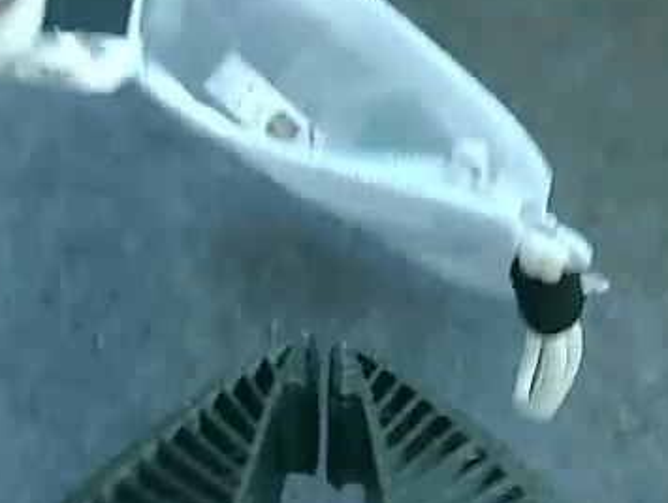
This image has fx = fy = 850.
Tell me how far into the scene the spot at pixel (249, 454) sits, measured from the camera. Measure in cm.
about 10.5 cm

Can you tell how far the spot at pixel (232, 360) is from the camera, in cm?
about 40.6 cm

Looking at this photo, what's the depth of the spot at pixel (74, 274), in cm?
about 43.9 cm

Quick one: depth of the spot at pixel (501, 362), in cm?
about 39.0 cm

how far away is the spot at pixel (74, 274) from the spot at pixel (580, 12)
Measure in cm.
about 32.1 cm

Estimate the camera's range to the spot at pixel (580, 12). Measure in cm.
about 49.0 cm

What's the distance to the spot at pixel (162, 117) from the camera position, in cm?
about 48.2 cm

Give me the depth of the spot at pixel (42, 97). Measure in cm.
about 49.9 cm

